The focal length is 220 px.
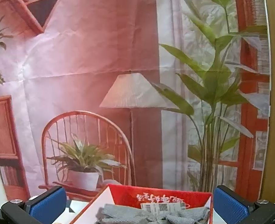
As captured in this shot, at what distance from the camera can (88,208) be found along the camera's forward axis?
20.69 inches

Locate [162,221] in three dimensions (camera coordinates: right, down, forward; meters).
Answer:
(0.061, 0.270, 0.509)

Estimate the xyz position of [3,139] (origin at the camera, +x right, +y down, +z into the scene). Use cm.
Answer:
(-66.0, 12.3, 96.3)

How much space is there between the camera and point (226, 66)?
714 mm

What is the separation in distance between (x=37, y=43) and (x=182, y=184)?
81.5 cm

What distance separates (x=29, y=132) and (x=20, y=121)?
7.2cm

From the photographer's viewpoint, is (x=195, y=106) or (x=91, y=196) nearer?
(x=195, y=106)

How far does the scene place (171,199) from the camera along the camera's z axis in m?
0.582

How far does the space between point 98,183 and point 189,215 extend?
1.685 feet

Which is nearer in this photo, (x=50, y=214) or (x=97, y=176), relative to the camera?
(x=50, y=214)

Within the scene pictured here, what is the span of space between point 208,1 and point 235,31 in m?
0.140

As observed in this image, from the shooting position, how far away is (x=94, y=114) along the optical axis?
844 millimetres

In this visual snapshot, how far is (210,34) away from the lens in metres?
0.708

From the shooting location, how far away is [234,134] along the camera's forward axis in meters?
0.745

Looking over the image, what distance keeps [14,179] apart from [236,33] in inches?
46.24

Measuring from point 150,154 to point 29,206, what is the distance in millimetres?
756

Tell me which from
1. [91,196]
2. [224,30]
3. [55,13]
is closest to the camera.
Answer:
[224,30]

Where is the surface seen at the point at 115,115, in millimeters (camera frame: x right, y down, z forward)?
(-79, 14, 827)

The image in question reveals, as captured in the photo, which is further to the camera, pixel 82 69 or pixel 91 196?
pixel 91 196

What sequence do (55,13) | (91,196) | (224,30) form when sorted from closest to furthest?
(224,30)
(55,13)
(91,196)

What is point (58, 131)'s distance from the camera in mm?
890

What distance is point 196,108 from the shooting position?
762mm

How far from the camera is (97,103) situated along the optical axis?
83.4cm
